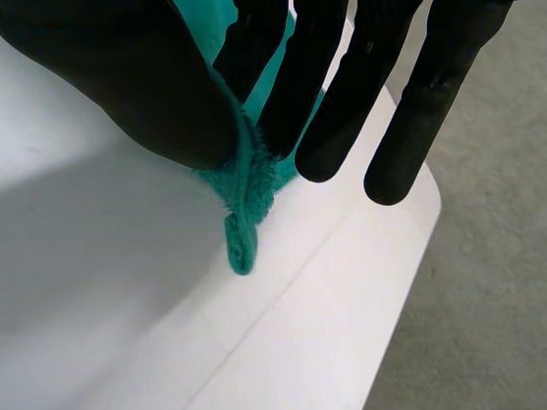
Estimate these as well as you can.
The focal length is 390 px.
what is distance of the worktop near 106,333 to the camera
(a) 6.7 centimetres (b) 3.9 centimetres (c) 20.1 centimetres (d) 11.6 centimetres
c
How far off is the surface at 194,198 from whoever took this picture?
(a) 10.5 centimetres (b) 6.6 centimetres (c) 16.9 centimetres (d) 27.1 centimetres
d
depth of the surface at 39,289
(a) 62.2 centimetres (b) 114.0 centimetres (c) 33.9 centimetres (d) 18.5 centimetres
d
how far is it the worktop near 106,333 to the surface at 194,198
(a) 22.8 centimetres (b) 4.8 centimetres (c) 10.5 centimetres (d) 2.2 centimetres
c
I want to know how far the surface at 40,205 is from the camera.
(a) 19.7 centimetres (b) 34.4 centimetres
a
17 centimetres: is the surface at 314,345 farther than that from the camera?
(a) Yes (b) No
a
distance from camera to the surface at 56,137?
(a) 66.3 centimetres (b) 37.6 centimetres (c) 117.0 centimetres (d) 21.3 centimetres
d
